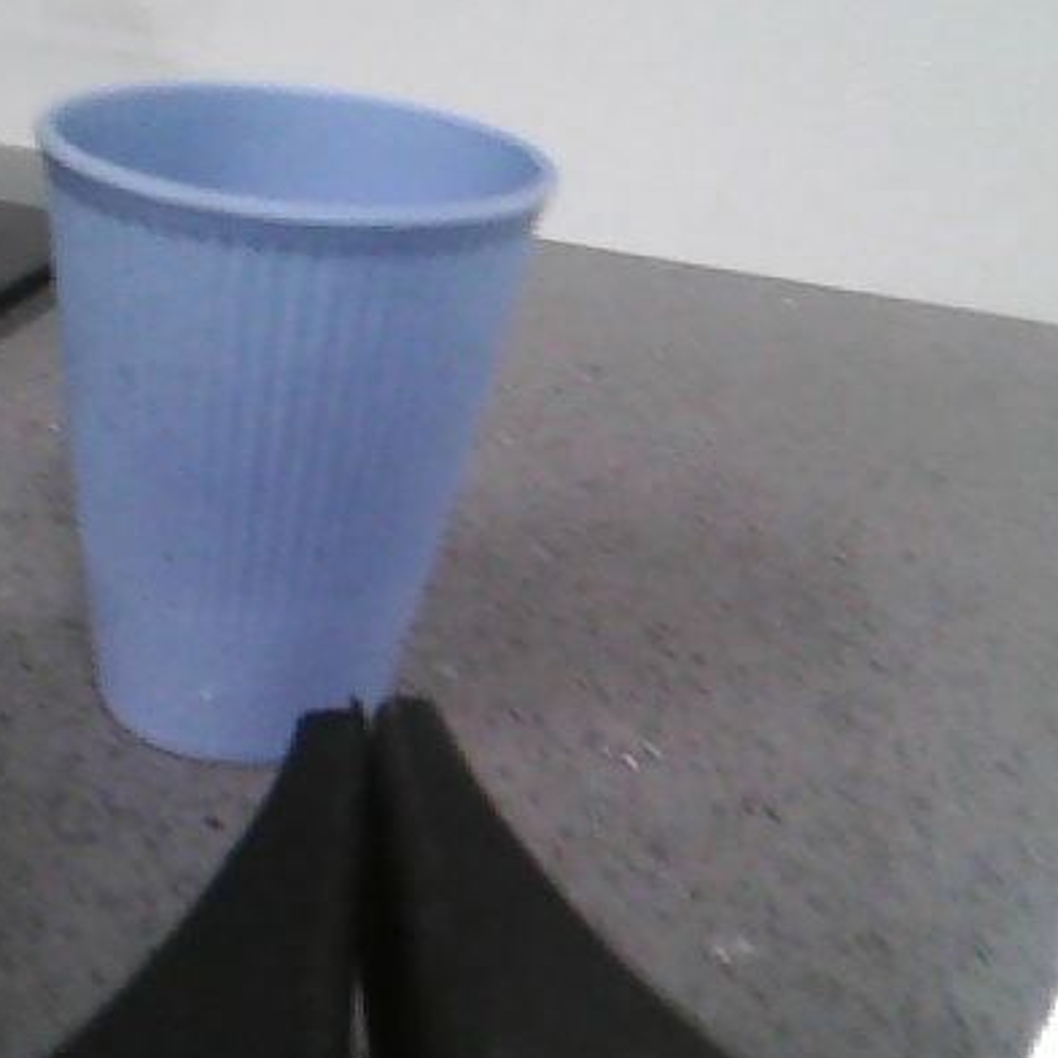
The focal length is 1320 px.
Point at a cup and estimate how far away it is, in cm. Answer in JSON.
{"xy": [292, 262], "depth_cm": 17.8}
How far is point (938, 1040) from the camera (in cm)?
20.8
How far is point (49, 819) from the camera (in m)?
0.22
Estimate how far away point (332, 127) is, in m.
0.24
